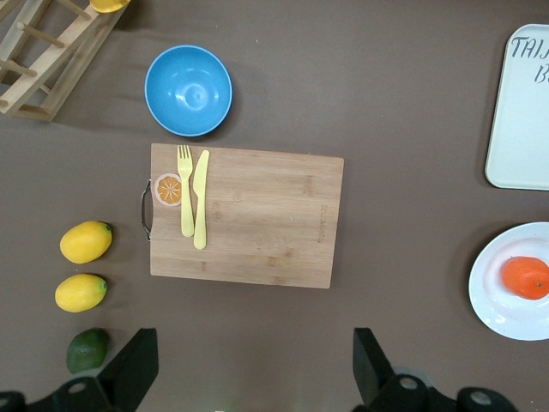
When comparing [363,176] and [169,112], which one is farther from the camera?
[363,176]

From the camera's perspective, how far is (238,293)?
24.48 inches

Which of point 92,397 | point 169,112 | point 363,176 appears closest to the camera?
point 92,397

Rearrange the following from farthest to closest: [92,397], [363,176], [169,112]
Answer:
[363,176] > [169,112] > [92,397]

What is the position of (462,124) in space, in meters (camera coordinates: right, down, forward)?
(0.320, -0.146, 0.570)

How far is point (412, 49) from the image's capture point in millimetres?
548

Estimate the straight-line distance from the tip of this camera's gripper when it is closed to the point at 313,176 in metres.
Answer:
0.430

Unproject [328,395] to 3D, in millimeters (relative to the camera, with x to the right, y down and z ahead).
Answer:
(102, 370, 659)

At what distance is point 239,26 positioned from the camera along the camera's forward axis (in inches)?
21.33

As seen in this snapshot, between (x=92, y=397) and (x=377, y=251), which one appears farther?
(x=377, y=251)

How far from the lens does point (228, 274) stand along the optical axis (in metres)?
0.604

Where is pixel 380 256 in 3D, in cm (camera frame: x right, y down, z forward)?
(19.0, 8.6, 61.0)

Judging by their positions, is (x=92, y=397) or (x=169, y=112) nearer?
(x=92, y=397)

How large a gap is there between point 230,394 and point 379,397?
0.653 metres

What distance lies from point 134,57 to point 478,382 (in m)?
0.882

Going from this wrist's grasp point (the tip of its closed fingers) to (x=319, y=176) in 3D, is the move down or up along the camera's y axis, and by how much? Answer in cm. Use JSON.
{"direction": "up", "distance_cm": 11.9}

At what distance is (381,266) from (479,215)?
0.199m

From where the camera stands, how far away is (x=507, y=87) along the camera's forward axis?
1.829 ft

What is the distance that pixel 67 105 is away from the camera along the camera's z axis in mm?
563

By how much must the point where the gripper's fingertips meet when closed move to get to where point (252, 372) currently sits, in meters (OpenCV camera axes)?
(-0.038, 0.257, 0.486)

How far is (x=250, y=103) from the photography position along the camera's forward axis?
22.20 inches

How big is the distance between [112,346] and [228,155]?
435 millimetres

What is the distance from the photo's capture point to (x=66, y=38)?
1.600ft

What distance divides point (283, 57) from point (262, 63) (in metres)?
0.036

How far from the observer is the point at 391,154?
22.77 inches

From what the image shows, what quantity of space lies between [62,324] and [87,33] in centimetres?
52.3

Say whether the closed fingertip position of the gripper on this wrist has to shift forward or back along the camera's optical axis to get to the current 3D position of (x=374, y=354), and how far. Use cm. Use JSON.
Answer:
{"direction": "back", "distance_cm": 4.0}
